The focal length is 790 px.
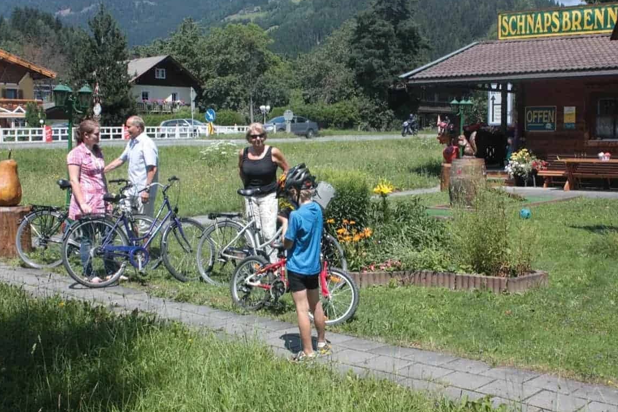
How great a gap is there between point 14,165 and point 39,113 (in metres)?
51.0

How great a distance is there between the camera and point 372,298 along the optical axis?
8.35 metres

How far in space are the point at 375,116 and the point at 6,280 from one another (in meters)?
67.4

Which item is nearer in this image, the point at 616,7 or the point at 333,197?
the point at 333,197

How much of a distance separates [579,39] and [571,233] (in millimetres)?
14642

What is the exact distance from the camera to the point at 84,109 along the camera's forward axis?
13.4 metres

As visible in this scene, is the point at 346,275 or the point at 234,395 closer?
the point at 234,395

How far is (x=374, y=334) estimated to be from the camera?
692 cm

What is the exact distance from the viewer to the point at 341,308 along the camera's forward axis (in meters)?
7.37

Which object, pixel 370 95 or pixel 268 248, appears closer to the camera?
pixel 268 248

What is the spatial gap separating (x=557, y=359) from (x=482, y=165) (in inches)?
357

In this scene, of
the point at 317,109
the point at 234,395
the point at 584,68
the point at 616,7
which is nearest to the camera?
the point at 234,395

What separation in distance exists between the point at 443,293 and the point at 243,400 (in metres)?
4.08

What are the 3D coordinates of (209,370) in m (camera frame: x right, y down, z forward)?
(-0.68, 1.13, 5.43)

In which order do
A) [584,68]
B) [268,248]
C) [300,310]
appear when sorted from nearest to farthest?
[300,310] < [268,248] < [584,68]

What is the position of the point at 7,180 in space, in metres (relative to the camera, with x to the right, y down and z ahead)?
(-4.40, -0.37, 11.59)

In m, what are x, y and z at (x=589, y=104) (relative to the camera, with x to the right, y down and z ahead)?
(7.97, -2.89, 22.38)

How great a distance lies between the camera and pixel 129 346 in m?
6.05

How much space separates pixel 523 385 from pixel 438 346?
116 centimetres

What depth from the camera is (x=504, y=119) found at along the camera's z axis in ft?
88.9

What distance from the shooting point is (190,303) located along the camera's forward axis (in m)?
8.35

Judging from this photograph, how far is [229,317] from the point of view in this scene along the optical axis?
7.66 meters

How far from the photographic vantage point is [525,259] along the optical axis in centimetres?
883
